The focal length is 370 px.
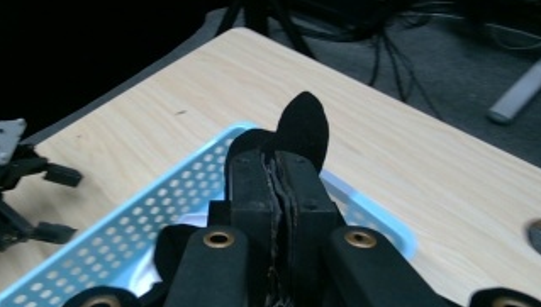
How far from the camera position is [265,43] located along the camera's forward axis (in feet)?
2.10

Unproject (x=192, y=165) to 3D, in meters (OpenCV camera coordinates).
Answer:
(-0.080, 0.012, 0.372)

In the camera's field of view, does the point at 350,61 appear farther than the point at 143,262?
Yes

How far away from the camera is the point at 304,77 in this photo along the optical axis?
57.5cm

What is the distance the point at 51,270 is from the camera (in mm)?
300

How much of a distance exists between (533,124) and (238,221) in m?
1.54

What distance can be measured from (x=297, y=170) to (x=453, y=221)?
0.36m

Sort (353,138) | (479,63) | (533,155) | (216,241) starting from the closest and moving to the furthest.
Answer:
(216,241) → (353,138) → (533,155) → (479,63)

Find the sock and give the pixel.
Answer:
[302, 126]

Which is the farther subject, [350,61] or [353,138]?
[350,61]

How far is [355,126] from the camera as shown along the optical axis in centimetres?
50.3

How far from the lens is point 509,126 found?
1332 mm

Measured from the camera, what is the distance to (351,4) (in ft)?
5.37

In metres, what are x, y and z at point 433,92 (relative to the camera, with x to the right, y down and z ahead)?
(0.609, -0.231, 1.457)

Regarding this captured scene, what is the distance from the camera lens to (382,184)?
1.447 ft

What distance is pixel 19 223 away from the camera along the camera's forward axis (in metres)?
0.34

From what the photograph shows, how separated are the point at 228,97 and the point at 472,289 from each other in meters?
0.38

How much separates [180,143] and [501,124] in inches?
48.87
